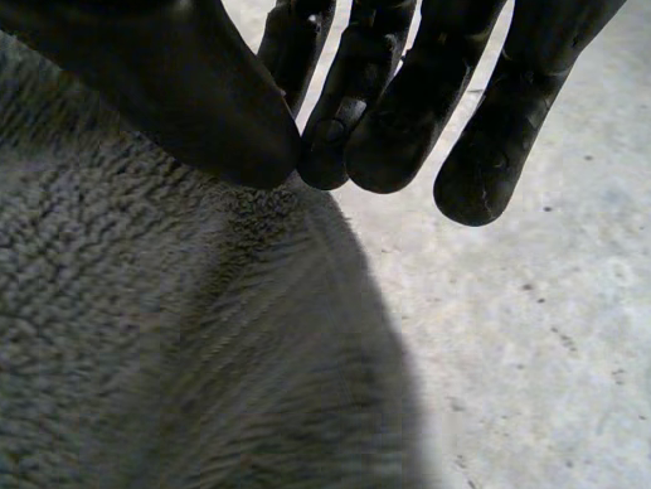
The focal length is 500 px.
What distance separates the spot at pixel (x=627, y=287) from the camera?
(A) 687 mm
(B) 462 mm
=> A
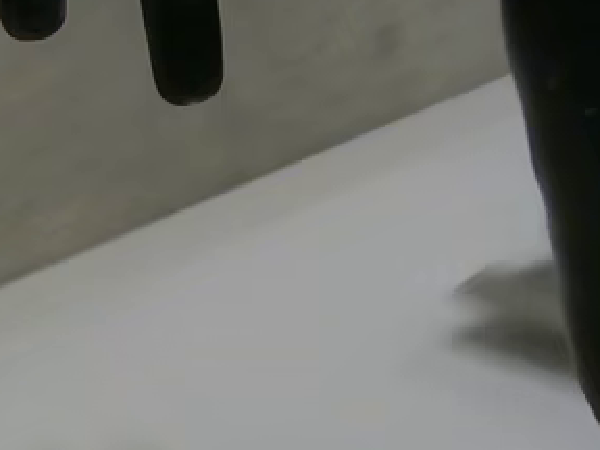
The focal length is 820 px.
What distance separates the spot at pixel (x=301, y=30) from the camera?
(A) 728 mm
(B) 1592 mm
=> A
